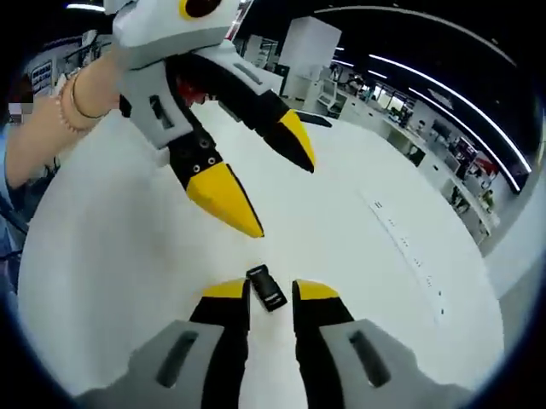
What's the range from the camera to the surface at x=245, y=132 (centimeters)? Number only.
37.3

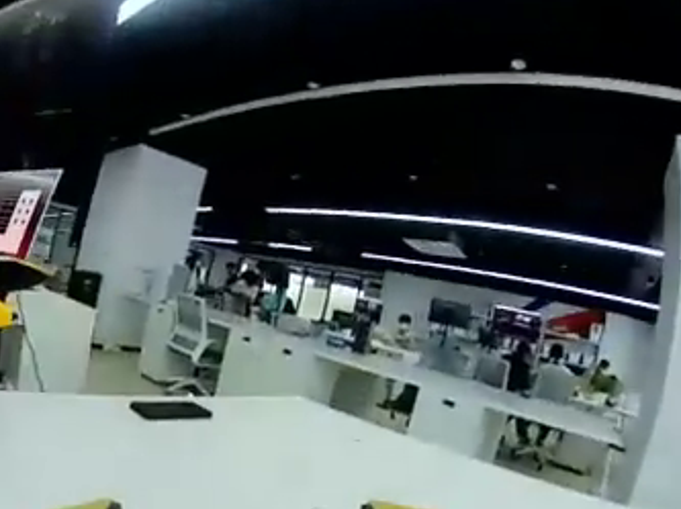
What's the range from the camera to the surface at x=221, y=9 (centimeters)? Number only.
274.0

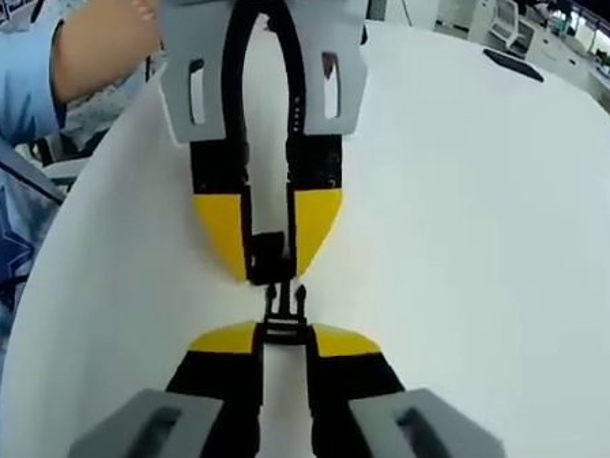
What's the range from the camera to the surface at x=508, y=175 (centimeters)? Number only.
21.8

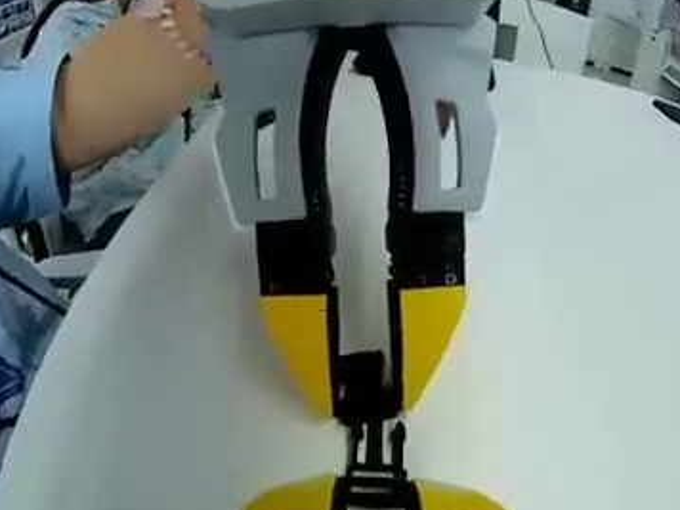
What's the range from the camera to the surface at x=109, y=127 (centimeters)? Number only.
24.0

